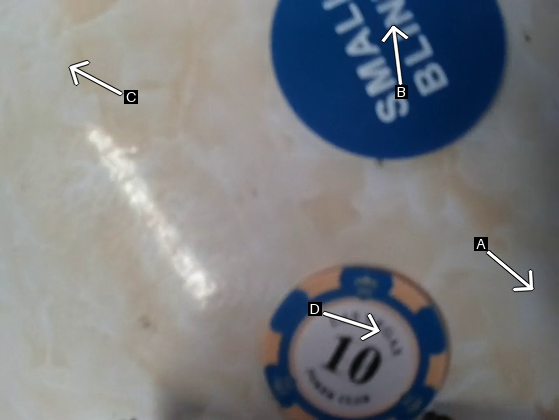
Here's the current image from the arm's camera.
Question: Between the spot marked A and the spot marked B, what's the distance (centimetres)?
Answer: 6.3

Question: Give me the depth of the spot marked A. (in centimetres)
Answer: 8.8

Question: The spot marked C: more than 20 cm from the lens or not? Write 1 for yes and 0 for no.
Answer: 0

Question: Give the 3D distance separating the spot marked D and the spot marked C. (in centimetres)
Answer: 9.4

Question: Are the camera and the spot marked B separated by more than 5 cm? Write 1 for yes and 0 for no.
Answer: 1

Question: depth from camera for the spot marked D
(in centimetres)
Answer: 9.4

